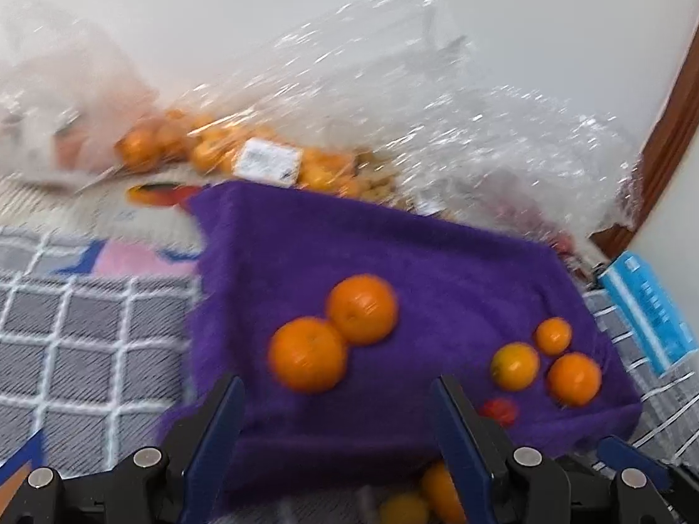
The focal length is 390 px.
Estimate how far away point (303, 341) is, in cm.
19.1
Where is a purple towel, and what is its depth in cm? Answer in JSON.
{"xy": [474, 290], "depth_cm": 31.6}
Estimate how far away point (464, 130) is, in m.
0.343
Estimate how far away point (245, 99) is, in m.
0.318
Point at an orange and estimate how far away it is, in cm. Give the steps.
Position in the image: (306, 355)
Opposite edges: (268, 355), (347, 355)
Size in pixels = 347 − 268 = 79 px
True size ≈ 4.1 cm
Distance from the camera = focal length × true size ÷ size in pixels = 390 × 4.1 ÷ 79 = 20.2 cm
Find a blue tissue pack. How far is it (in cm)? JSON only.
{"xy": [665, 338], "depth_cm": 31.7}
